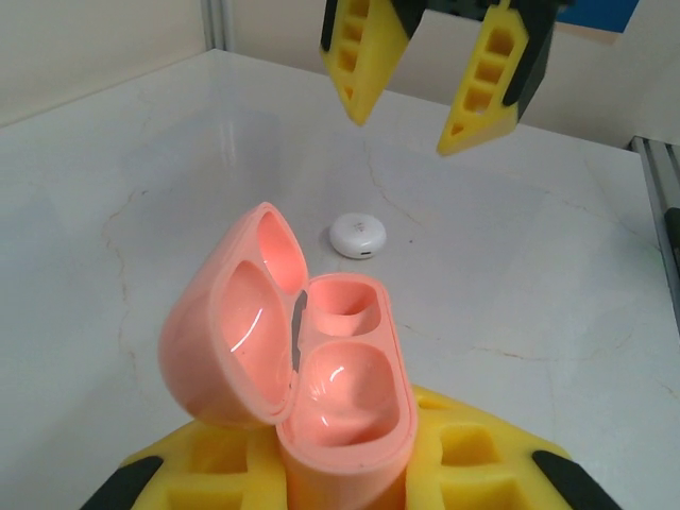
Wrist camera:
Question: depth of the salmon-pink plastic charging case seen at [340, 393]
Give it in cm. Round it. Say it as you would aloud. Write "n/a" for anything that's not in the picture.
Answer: Seven centimetres.

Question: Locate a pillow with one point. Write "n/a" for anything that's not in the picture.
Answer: n/a

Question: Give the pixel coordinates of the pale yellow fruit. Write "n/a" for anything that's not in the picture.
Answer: n/a

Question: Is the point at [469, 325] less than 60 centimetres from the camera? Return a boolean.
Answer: True

